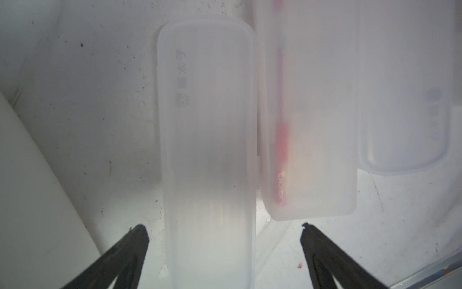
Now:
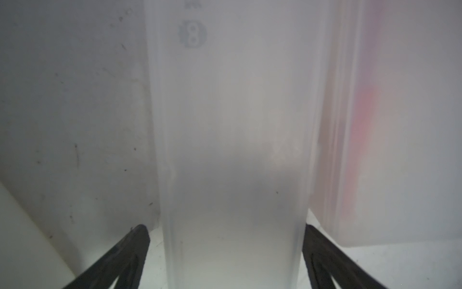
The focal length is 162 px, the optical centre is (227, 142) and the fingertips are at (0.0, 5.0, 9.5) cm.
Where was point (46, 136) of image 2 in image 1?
[92, 156]
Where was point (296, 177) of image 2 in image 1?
[246, 176]
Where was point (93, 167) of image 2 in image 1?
[120, 175]
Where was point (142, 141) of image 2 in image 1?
[152, 158]
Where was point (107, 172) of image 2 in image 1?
[129, 179]
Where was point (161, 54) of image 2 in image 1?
[165, 108]
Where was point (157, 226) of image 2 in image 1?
[160, 217]
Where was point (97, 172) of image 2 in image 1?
[122, 179]
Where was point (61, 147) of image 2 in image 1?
[101, 163]
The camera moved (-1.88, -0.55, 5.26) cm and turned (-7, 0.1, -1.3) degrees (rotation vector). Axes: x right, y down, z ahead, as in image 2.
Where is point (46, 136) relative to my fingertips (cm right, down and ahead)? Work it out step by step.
Match in image 1: (92, 156)
Lens distortion: small
Corrected for the turn = (92, 156) rotated by (7, -0.1, 1.3) degrees = (92, 133)
Shift in x = 92 - 46 = 46 px
Pixels from centre = 92 - 227 = -135 px
Depth = (focal length × move right - pixels from centre × move ahead) / shift = (162 × (-1.88) - (-135) × 5.26) / 46 = (-304.56 - (-710.1)) / 46 = 405.54 / 46 = 8.8 cm
Right of the camera = (x - centre x) × depth / focal length = (46 - 227) × 8.8 / 162 = -9.8 cm
Down from the camera = (y - centre y) × depth / focal length = (136 - 142) × 8.8 / 162 = -0.3 cm
Offset = (right, down, depth) - fingertips = (-9.8, -0.3, 8.8) - (0.0, 5.0, 9.5) = (-9.8, -5.3, -0.7) cm
Would the fingertips close on that exact spot? no
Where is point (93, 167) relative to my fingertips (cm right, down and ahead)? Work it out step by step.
Match in image 1: (120, 175)
Lens distortion: small
Corrected for the turn = (120, 175) rotated by (7, -0.1, 1.3) degrees = (121, 152)
Shift in x = 121 - 93 = 28 px
Pixels from centre = 121 - 227 = -106 px
Depth = (focal length × move right - pixels from centre × move ahead) / shift = (162 × (-1.88) - (-106) × 5.26) / 28 = (-304.56 - (-557.56)) / 28 = 253 / 28 = 9.0 cm
Right of the camera = (x - centre x) × depth / focal length = (93 - 227) × 9.0 / 162 = -7.4 cm
Down from the camera = (y - centre y) × depth / focal length = (167 - 142) × 9.0 / 162 = 1.4 cm
Offset = (right, down, depth) - fingertips = (-7.4, 1.4, 9.0) - (0.0, 5.0, 9.5) = (-7.4, -3.6, -0.5) cm
Would the fingertips close on that exact spot? no
